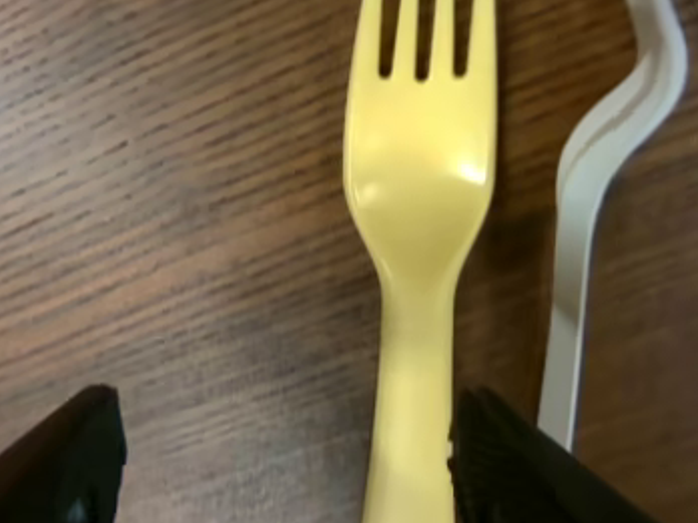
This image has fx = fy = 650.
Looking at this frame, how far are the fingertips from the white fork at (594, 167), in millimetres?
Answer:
Distance from the claw tips to the white fork at (594, 167) is estimated at 68 millimetres.
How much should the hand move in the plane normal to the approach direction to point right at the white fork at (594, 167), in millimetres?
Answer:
Aligning the claw with the white fork at (594, 167) in the end effector's frame takes 54 millimetres right and 25 millimetres up.
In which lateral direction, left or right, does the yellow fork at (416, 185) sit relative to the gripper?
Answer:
Measured against the claw, the yellow fork at (416, 185) lies right.
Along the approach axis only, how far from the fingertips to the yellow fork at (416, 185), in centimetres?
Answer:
Along where the gripper points, the separation between its tips and the yellow fork at (416, 185) is 2.8 centimetres.
